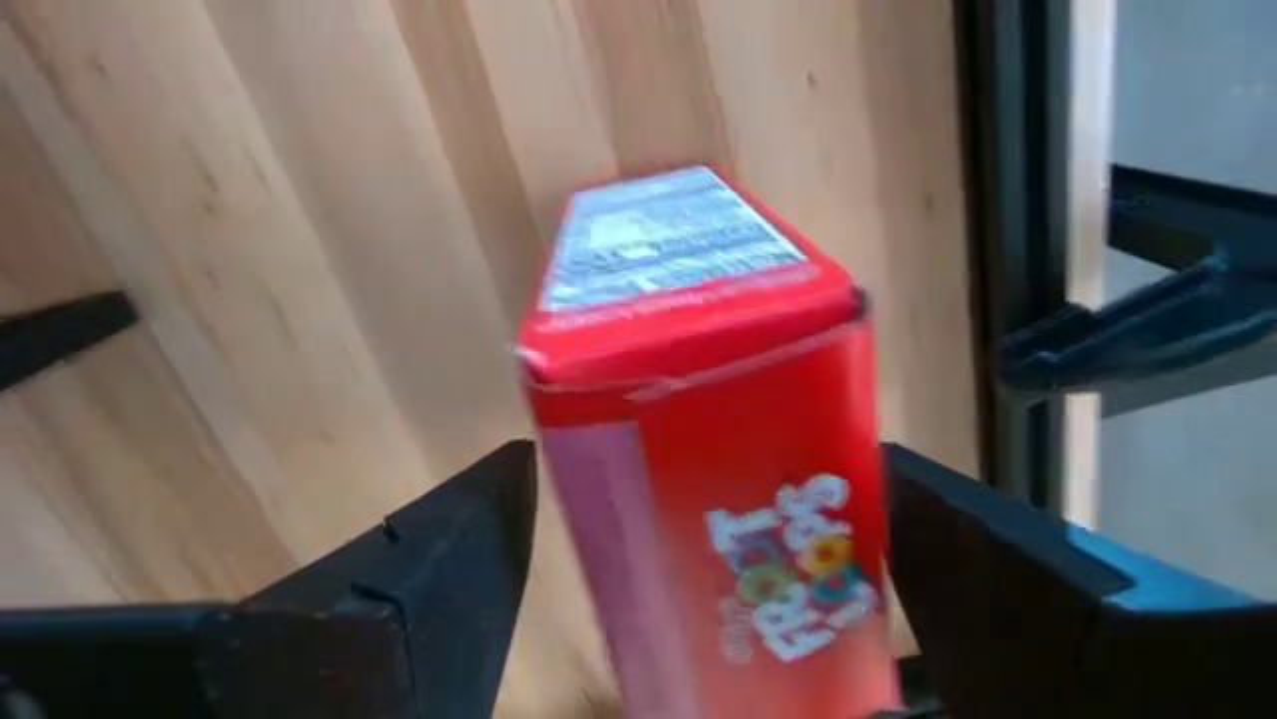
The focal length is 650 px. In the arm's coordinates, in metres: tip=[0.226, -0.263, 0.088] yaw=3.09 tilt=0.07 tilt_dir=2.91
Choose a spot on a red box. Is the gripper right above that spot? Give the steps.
Red box: at (699, 338)
Going straight down, the gripper lands at: (713, 471)
Gap right in the image ≈ -0.007 m
Gap up in the image ≈ 0.033 m
Image right, in the arm's axes = (cos(yaw), sin(yaw)) = (cos(3.09), sin(3.09)) = (-0.999, 0.052)
Image up, in the arm's axes = (-sin(yaw), cos(yaw)) = (-0.052, -0.999)
Move = gap right × image right + gap up × image up = -0.007 × (-0.999, 0.052) + 0.033 × (-0.052, -0.999) = (0.005, -0.033) m
Target = tip + move = (0.226, -0.263) + (0.005, -0.033) = (0.231, -0.296) m
Distance to move = √(0.005² + (-0.033)²) = 0.033 m
Lined up (within 0.02 m)? 0.033 ≥ 0.02, so no
